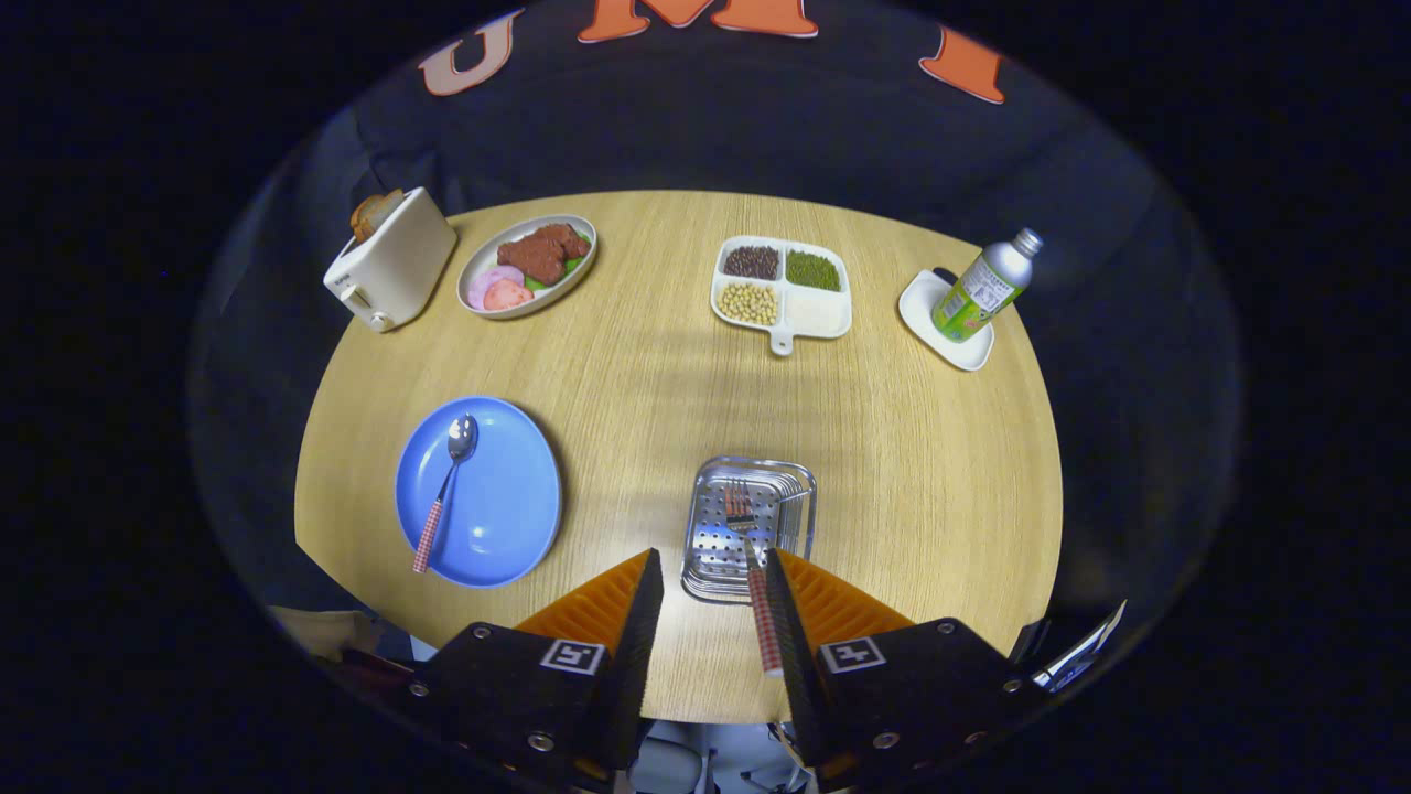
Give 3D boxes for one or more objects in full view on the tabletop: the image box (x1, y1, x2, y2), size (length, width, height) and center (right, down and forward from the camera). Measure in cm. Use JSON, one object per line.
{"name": "blue plate", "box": [395, 396, 561, 588], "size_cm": [21.2, 20.5, 1.9], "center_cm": [-22.7, 10.0, 28.1]}
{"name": "white divided tray", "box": [710, 236, 852, 356], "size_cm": [16.2, 15.0, 2.0], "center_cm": [8.1, -12.3, 37.4]}

